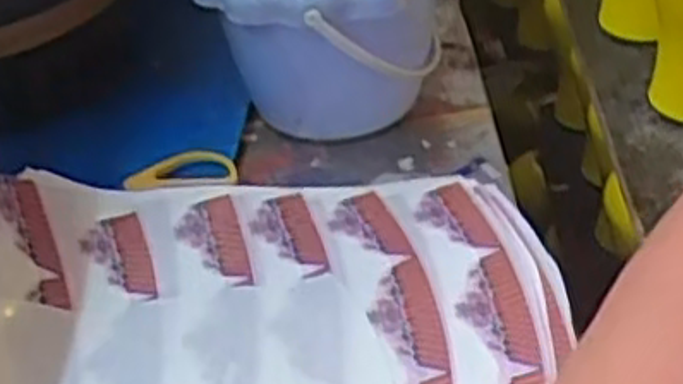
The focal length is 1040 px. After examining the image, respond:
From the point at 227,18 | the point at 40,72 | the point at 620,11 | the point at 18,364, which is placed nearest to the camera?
the point at 18,364

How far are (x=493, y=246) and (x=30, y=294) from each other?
233 mm

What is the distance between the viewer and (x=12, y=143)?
67.0cm

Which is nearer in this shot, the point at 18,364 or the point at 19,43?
the point at 18,364

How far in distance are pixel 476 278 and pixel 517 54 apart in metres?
0.982

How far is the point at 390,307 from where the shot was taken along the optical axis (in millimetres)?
510

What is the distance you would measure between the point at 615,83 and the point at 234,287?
402mm

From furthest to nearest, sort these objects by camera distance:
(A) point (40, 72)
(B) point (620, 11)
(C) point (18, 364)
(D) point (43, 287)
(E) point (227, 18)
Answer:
1. (B) point (620, 11)
2. (A) point (40, 72)
3. (E) point (227, 18)
4. (D) point (43, 287)
5. (C) point (18, 364)

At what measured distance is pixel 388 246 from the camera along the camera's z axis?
554 mm

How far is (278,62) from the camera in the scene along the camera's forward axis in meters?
0.610

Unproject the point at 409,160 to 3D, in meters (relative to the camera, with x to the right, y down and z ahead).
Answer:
(0.041, -0.019, 0.622)

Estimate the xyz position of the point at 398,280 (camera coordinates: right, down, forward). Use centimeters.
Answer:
(2.9, 4.5, 52.7)

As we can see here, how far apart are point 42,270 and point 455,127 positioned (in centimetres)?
26.5

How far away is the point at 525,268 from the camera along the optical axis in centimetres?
52.2

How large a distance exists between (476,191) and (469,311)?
101 mm

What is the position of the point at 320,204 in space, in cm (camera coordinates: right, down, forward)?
(-1.2, 0.7, 58.7)

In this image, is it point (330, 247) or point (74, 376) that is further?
point (330, 247)

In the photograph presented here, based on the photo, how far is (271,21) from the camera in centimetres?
56.3

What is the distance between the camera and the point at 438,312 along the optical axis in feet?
1.655

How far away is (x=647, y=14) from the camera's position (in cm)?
88.5

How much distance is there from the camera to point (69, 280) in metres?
0.534

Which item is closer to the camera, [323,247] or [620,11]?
[323,247]
